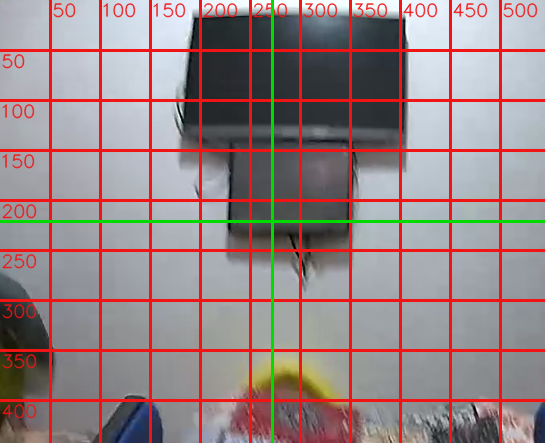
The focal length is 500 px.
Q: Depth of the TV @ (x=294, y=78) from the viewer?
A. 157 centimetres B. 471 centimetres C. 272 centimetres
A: A
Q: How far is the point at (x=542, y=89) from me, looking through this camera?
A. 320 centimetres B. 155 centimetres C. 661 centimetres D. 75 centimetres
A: B
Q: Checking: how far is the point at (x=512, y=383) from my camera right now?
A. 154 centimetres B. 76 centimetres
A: A
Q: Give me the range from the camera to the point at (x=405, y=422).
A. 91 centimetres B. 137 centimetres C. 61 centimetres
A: A
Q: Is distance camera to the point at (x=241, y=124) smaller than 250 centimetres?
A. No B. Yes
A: B
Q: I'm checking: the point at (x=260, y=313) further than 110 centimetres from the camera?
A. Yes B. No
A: A
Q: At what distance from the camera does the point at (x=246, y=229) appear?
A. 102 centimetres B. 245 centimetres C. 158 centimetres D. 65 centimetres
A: C
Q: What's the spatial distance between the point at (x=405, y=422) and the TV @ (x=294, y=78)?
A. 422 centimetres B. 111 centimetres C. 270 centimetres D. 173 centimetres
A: B
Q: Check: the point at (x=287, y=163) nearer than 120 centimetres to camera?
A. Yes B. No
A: B
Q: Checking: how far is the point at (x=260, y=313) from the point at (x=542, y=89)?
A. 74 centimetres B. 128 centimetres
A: B
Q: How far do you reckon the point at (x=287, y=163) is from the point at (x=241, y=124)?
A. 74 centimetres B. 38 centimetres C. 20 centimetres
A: C
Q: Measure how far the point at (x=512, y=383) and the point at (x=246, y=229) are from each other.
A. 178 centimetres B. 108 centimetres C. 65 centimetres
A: B
